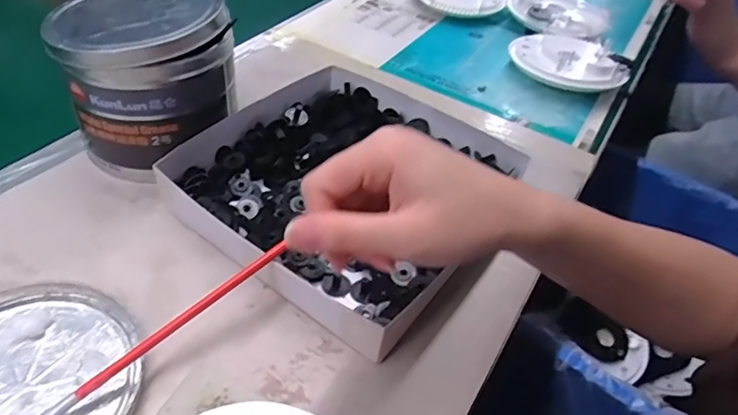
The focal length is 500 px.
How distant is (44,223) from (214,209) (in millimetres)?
123

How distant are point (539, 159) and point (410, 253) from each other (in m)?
0.29

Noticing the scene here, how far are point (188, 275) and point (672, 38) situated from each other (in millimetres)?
1071

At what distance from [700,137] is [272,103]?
78.9 centimetres

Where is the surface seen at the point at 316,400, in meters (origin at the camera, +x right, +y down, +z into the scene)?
(-0.030, 0.110, 0.284)

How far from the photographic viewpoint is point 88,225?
0.36 meters

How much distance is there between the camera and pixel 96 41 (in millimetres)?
327

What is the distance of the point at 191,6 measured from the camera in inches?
14.07

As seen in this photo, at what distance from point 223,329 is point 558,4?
58.1 centimetres

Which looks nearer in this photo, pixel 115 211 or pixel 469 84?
pixel 115 211

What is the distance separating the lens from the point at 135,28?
0.34 meters

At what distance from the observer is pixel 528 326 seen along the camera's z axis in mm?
509

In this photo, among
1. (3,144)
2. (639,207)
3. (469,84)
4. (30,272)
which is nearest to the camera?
(30,272)

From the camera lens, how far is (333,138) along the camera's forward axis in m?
0.43

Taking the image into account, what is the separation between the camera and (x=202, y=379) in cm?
25.4

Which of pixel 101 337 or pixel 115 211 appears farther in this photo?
pixel 115 211

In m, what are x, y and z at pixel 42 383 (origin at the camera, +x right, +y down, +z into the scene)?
(-0.182, 0.098, 0.272)

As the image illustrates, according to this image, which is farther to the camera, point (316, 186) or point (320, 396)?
point (320, 396)

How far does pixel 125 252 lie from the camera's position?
0.34 meters

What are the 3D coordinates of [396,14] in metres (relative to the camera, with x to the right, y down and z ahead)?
(0.033, -0.245, 0.646)

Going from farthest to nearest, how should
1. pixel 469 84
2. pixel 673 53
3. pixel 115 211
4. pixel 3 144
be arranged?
pixel 673 53, pixel 3 144, pixel 469 84, pixel 115 211

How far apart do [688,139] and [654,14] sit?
0.901 ft

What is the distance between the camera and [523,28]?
636 mm
